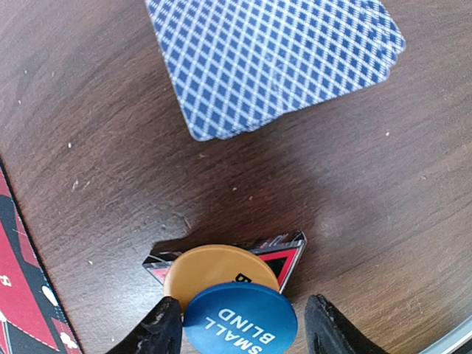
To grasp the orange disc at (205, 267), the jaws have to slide left.
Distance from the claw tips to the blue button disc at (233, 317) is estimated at 8 millimeters.
